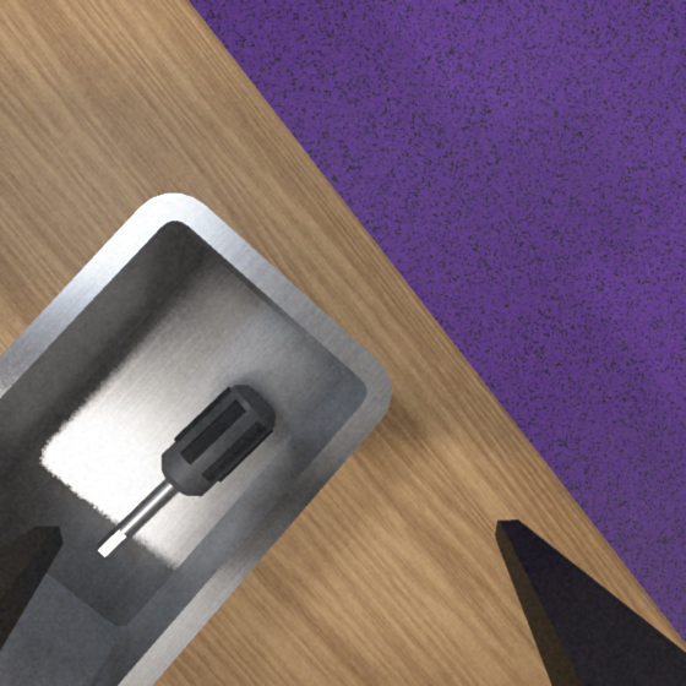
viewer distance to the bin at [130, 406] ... 18.3 cm
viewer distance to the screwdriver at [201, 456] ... 16.5 cm
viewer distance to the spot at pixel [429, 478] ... 19.9 cm
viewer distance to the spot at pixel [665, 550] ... 93.6 cm
